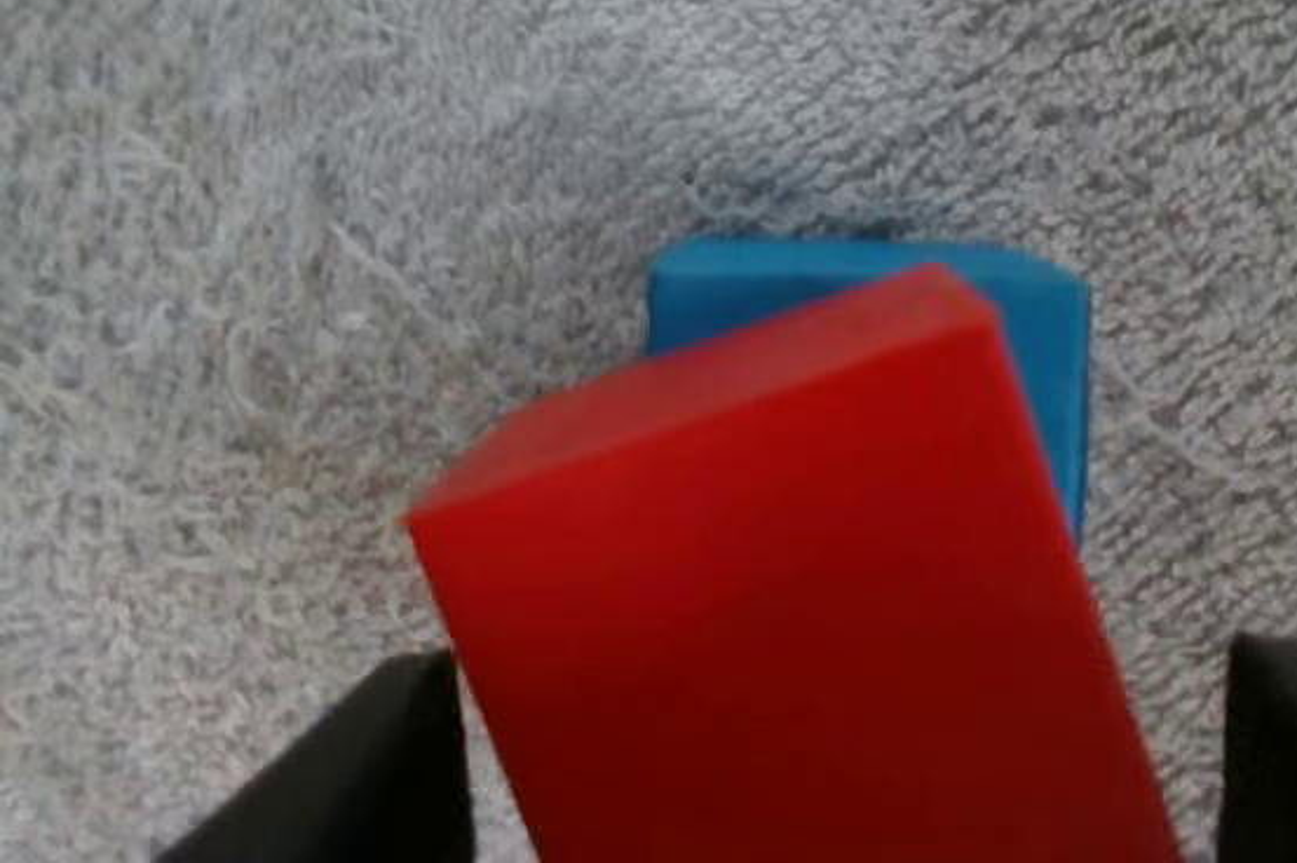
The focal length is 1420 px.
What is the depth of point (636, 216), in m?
0.168
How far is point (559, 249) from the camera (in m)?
0.168
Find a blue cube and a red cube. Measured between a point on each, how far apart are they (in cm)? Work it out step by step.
Blue cube: at (711, 287), depth ≈ 13.4 cm
Red cube: at (758, 580), depth ≈ 9.6 cm
Gap across the image ≈ 2.1 cm
Depth gap = 13.4 − 9.6 = 3.8 cm
Total distance = √(gap across the image² + depth gap²) = √(2.1² + 3.8²) = 4.3 cm
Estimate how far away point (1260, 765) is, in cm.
10.5
